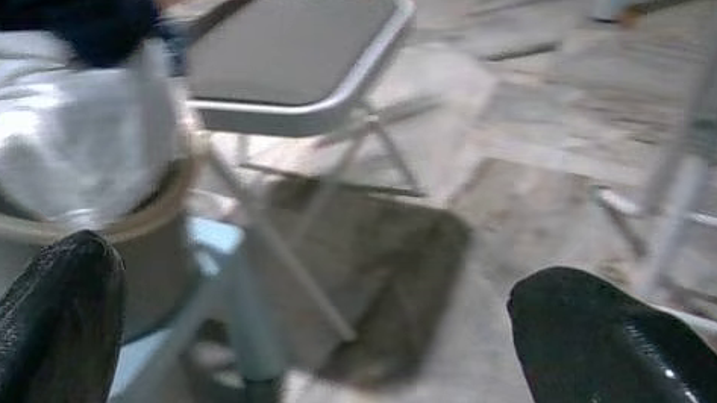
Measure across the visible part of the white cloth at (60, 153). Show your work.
Physical size ≈ 13.7 cm
Edges: (55, 220), (69, 48)
Size in the image = √((69 − 55)² + (220 − 48)²) = 173 px
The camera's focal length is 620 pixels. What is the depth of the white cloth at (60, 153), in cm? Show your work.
Distance = focal length × physical size / size in the image = 620 × 13.7 / 173 = 49.1 cm
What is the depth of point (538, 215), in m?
1.20
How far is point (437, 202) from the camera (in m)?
1.26
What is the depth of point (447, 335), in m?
1.02
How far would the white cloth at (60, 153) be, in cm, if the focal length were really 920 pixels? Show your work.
Distance = focal length × physical size / size in the image = 920 × 13.7 / 173 = 72.9 cm
